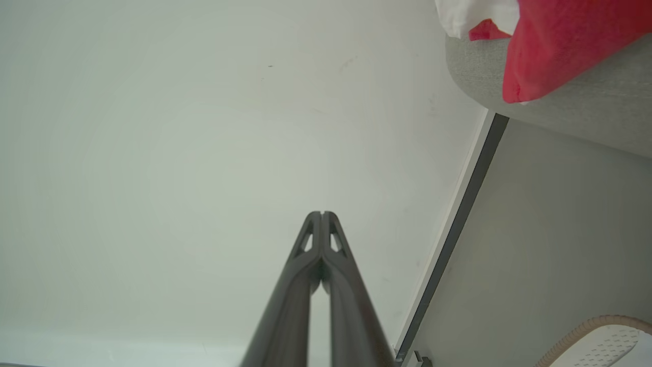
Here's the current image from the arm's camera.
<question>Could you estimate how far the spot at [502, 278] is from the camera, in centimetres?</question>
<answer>It's 61.3 centimetres away.</answer>
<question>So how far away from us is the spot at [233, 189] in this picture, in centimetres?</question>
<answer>That's 67.1 centimetres.</answer>
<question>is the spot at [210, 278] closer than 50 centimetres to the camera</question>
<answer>no</answer>
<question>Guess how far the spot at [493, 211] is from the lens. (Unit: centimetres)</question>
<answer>That's 66.0 centimetres.</answer>
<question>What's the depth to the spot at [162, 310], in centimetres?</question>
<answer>Around 87.3 centimetres.</answer>
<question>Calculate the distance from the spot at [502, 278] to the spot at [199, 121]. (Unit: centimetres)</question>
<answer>Best guess: 83.6 centimetres.</answer>
